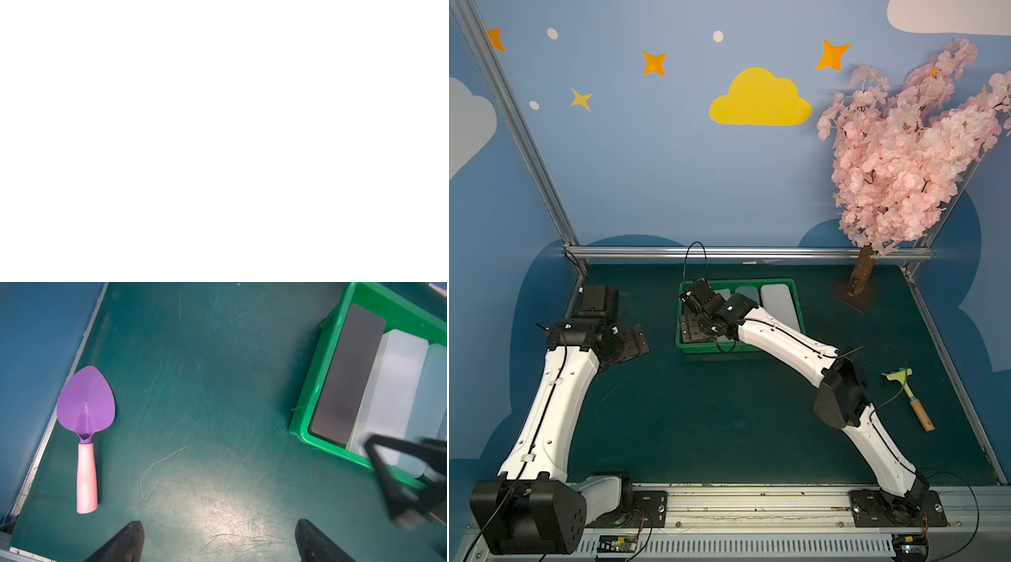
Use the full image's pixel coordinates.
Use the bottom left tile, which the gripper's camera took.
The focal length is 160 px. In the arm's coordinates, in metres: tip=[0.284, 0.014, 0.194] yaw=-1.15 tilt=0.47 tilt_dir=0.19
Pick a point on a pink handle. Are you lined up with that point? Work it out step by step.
Pink handle: pixel (87, 480)
Where the gripper would land: (209, 458)
Error right in the image ≈ -0.179 m
Error up in the image ≈ -0.020 m
Image right, in the arm's axes = (cos(yaw), sin(yaw)) = (cos(-1.15), sin(-1.15)) = (0.408, -0.913)
Image up, in the arm's axes = (-sin(yaw), cos(yaw)) = (0.913, 0.408)
Move = error right * image right + error up * image up = -0.179 * (0.408, -0.913) + (-0.020) * (0.913, 0.408) = (-0.091, 0.155) m
Goal = tip + move = (0.284, 0.014) + (-0.091, 0.155) = (0.193, 0.169) m
Distance to move = sqrt((-0.091)^2 + 0.155^2) = 0.180 m
Lined up (within 0.02 m)? 0.180 >= 0.02, so no
